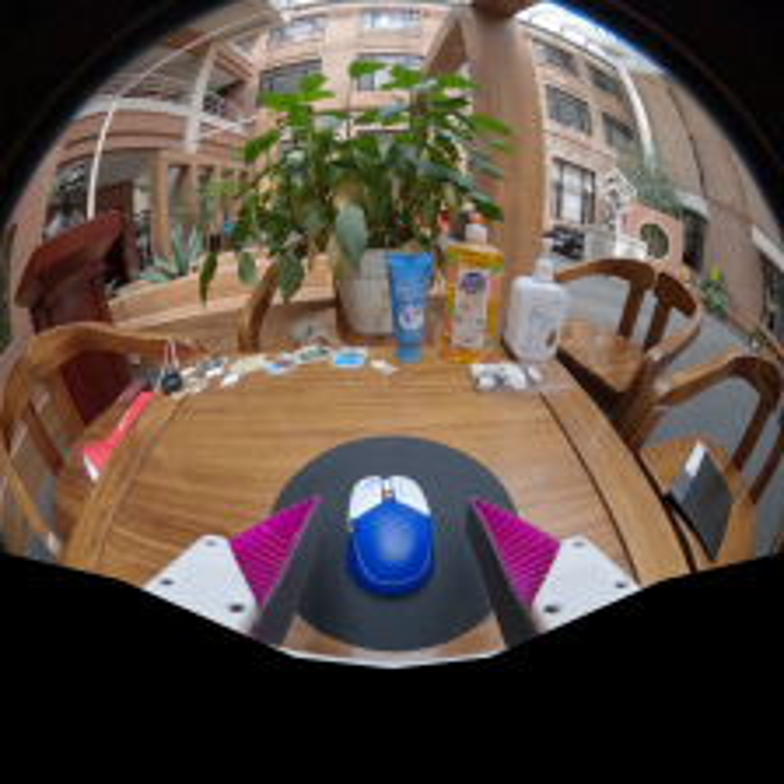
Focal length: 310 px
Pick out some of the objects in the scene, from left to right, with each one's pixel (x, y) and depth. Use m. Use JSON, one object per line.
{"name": "black keychain", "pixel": [169, 376], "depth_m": 0.401}
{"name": "sticker", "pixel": [257, 362], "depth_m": 0.467}
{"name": "wooden chair", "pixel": [267, 285], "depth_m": 0.856}
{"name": "sticker", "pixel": [285, 362], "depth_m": 0.467}
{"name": "sticker", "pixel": [309, 355], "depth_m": 0.485}
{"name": "sticker", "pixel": [351, 355], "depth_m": 0.483}
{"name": "blue computer mouse", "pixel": [390, 551], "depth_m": 0.179}
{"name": "blue tube", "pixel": [407, 271], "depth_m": 0.392}
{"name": "round black mouse pad", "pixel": [456, 596], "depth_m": 0.181}
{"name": "orange soap bottle", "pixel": [474, 267], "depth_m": 0.376}
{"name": "clear plastic packet", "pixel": [505, 376], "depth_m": 0.404}
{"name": "white pump bottle", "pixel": [537, 306], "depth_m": 0.407}
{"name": "wooden chair", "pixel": [607, 365], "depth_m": 0.783}

